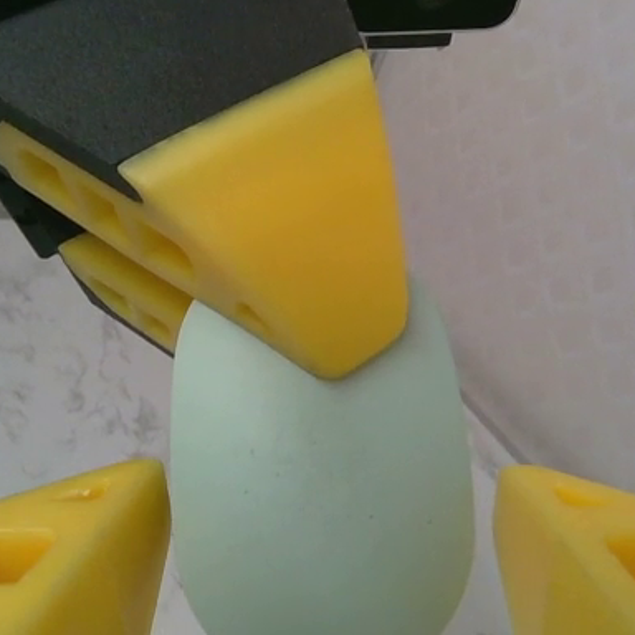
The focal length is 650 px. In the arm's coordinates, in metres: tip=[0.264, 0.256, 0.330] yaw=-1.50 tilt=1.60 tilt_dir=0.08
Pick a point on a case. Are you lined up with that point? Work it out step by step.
Case: pixel (321, 538)
Spot straight below the gripper: (331, 491)
Gap right in the image ≈ -0.003 m
Gap up in the image ≈ -0.010 m
Image right, in the arm's axes = (cos(yaw), sin(yaw)) = (cos(-1.50), sin(-1.50)) = (0.071, -0.997)
Image up, in the arm's axes = (-sin(yaw), cos(yaw)) = (0.997, 0.071)
Move = gap right × image right + gap up × image up = -0.003 × (0.071, -0.997) + (-0.010) × (0.997, 0.071) = (-0.010, 0.002) m
Target = tip + move = (0.264, 0.256) + (-0.010, 0.002) = (0.254, 0.258) m
Distance to move = √((-0.010)² + 0.002²) = 0.010 m
Lined up (within 0.02 m)? 0.010 < 0.02, so yes
